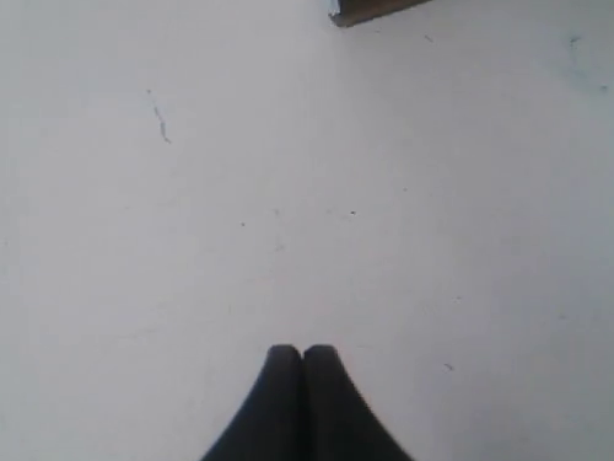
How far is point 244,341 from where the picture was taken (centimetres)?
24.7 centimetres.
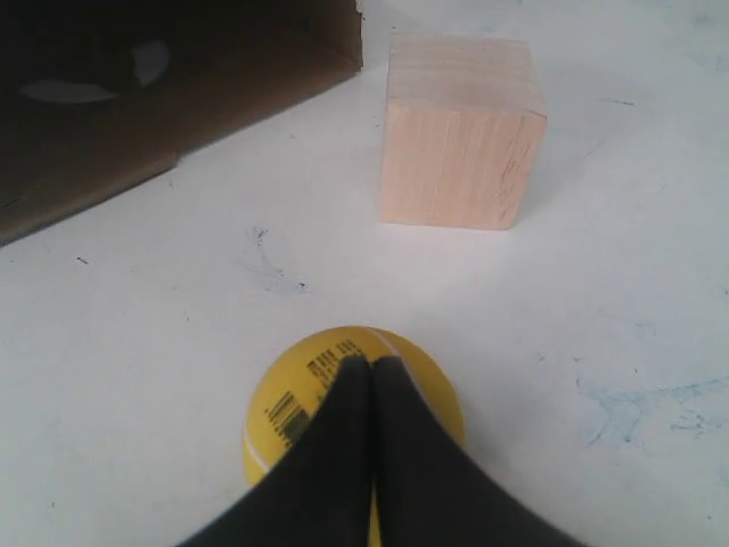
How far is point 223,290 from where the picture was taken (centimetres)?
21.0 centimetres.
